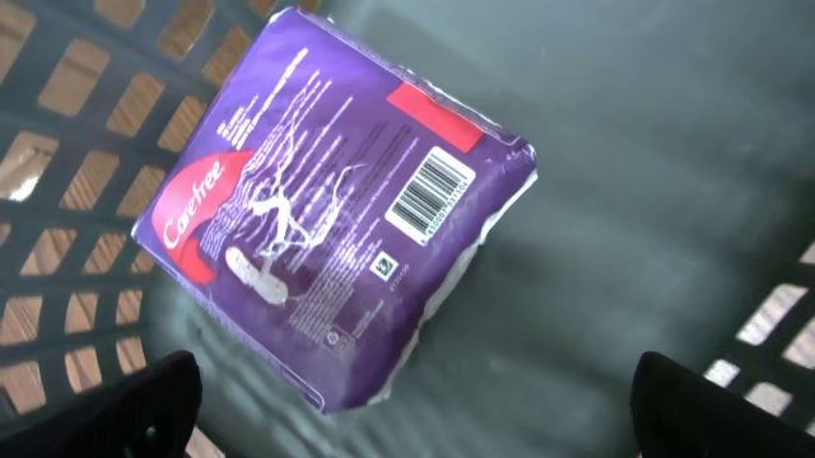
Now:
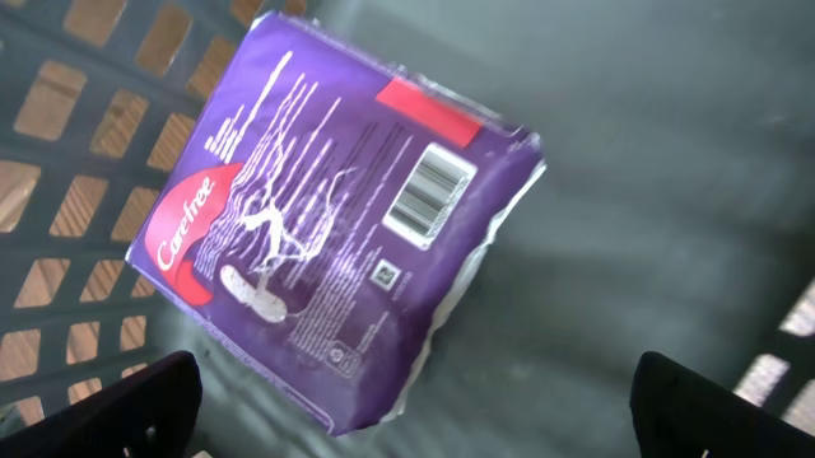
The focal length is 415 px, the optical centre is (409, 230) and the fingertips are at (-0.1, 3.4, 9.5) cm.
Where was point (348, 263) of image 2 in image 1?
[349, 253]
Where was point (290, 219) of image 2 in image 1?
[298, 208]
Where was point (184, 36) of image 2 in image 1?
[203, 24]
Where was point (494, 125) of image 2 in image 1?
[494, 134]
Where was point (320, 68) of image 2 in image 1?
[334, 66]
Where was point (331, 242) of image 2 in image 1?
[335, 232]
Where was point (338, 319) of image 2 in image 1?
[336, 305]
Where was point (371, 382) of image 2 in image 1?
[363, 364]
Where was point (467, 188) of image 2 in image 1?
[466, 191]
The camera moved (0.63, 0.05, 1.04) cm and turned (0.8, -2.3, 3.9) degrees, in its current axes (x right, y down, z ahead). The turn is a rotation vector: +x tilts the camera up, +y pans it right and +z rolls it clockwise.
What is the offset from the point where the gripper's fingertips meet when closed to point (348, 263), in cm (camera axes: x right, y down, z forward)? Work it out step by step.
Match in image 1: (349, 253)
Lens distortion: small
Corrected for the turn = (349, 253) rotated by (-0.8, 2.3, -3.9) degrees = (368, 262)
Shift in x = 368 - 348 = 20 px
Pixels from centre = 368 - 409 = -41 px
Depth = (focal length * move right - pixels from centre * move ahead) / shift = (415 * 0.63 - (-41) * 1.04) / 20 = (261.45 - (-42.64)) / 20 = 304.09 / 20 = 15.2 cm
Right of the camera = (x - centre x) * depth / focal length = (348 - 409) * 15.2 / 415 = -2.2 cm
Down from the camera = (y - centre y) * depth / focal length = (263 - 230) * 15.2 / 415 = 1.2 cm
Offset = (right, down, depth) - fingertips = (-2.2, 1.2, 15.2) - (-0.1, 3.4, 9.5) = (-2.1, -2.2, 5.7) cm
Between the fingers? no
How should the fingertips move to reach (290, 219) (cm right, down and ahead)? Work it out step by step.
Match in image 1: (298, 208)
Lens distortion: small
Corrected for the turn = (298, 208) rotated by (-0.8, 2.3, -3.9) degrees = (315, 221)
Shift in x = 315 - 290 = 25 px
Pixels from centre = 315 - 409 = -94 px
Depth = (focal length * move right - pixels from centre * move ahead) / shift = (415 * 0.63 - (-94) * 1.04) / 25 = (261.45 - (-97.76)) / 25 = 359.21 / 25 = 14.4 cm
Right of the camera = (x - centre x) * depth / focal length = (290 - 409) * 14.4 / 415 = -4.1 cm
Down from the camera = (y - centre y) * depth / focal length = (219 - 230) * 14.4 / 415 = -0.4 cm
Offset = (right, down, depth) - fingertips = (-4.1, -0.4, 14.4) - (-0.1, 3.4, 9.5) = (-4.0, -3.8, 4.9) cm
Between the fingers? no
